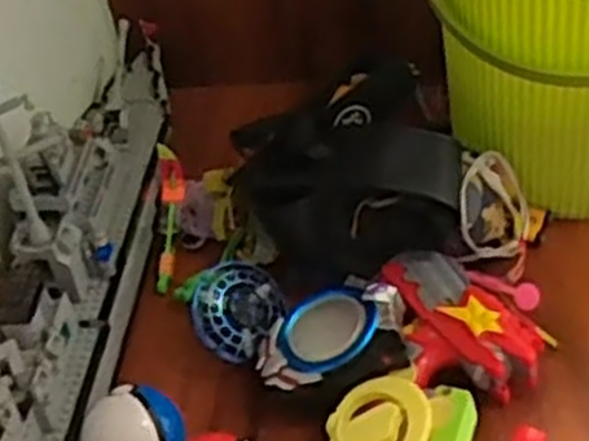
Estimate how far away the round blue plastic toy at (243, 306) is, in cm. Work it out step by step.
Opposite edges: (261, 267), (206, 349)
Real size ≈ 8.1 cm
Apparent size = √((261 − 206)² + (349 − 267)²) = 99 px
Focal length ≈ 950 px
Distance from the camera = focal length × real size / apparent size = 950 × 8.1 / 99 = 77.7 cm
